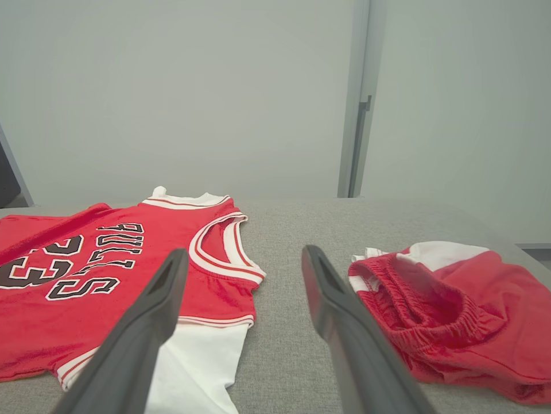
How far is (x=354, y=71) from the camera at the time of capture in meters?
0.670

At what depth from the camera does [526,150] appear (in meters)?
0.768

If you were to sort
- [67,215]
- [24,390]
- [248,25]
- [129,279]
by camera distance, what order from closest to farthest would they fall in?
[24,390] < [129,279] < [67,215] < [248,25]

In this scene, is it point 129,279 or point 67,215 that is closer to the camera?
point 129,279

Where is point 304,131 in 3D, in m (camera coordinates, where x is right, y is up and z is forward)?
(0.071, 0.187, 0.725)

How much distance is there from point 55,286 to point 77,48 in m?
0.601

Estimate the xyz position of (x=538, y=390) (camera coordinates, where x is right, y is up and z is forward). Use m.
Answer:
(0.165, -0.115, 0.189)

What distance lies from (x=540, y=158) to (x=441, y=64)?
377 millimetres

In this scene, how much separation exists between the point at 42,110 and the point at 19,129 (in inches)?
3.81

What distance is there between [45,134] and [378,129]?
870 millimetres

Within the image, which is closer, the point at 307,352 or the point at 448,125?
the point at 307,352

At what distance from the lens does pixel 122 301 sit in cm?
25.2

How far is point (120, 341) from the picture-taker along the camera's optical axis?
0.064 metres

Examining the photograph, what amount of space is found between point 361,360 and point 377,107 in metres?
0.732

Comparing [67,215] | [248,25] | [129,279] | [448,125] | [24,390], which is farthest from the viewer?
[448,125]

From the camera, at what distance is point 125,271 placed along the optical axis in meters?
0.287

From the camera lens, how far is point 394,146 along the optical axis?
2.479 ft

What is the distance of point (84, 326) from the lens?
227 millimetres

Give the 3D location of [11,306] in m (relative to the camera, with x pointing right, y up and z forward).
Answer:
(-0.255, -0.097, 0.241)

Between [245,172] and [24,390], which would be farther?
[245,172]

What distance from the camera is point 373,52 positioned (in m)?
0.654

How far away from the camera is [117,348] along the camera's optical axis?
0.062 metres

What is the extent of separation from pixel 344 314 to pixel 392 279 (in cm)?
20.9
